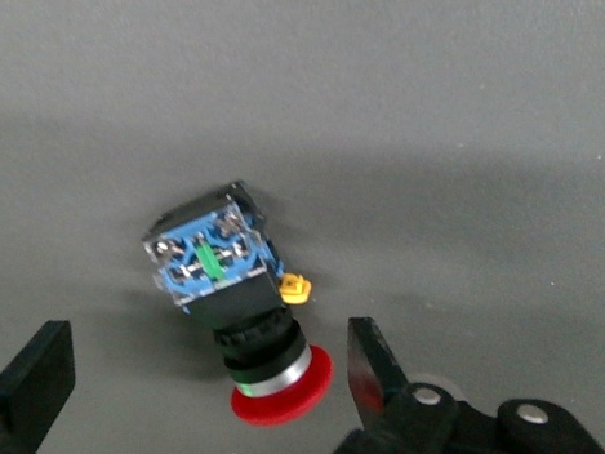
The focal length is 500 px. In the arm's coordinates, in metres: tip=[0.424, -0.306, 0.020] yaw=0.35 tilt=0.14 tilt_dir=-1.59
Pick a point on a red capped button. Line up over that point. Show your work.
Red capped button: at (232, 310)
Going straight down, the gripper lands at: (213, 350)
Error right in the picture ~ 0.007 m
Error up in the picture ~ 0.017 m
Picture right, in the arm's axes = (cos(yaw), sin(yaw)) = (cos(0.35), sin(0.35)) = (0.939, 0.343)
Picture up, in the arm's axes = (-sin(yaw), cos(yaw)) = (-0.343, 0.939)
Move = error right * picture right + error up * picture up = 0.007 * (0.939, 0.343) + 0.017 * (-0.343, 0.939) = (0.001, 0.018) m
Goal = tip + move = (0.424, -0.306) + (0.001, 0.018) = (0.425, -0.288) m
Distance to move = sqrt(0.001**2 + 0.018**2) = 0.018 m
Lined up to begin with (within 0.02 m)? 0.018 < 0.02, so yes
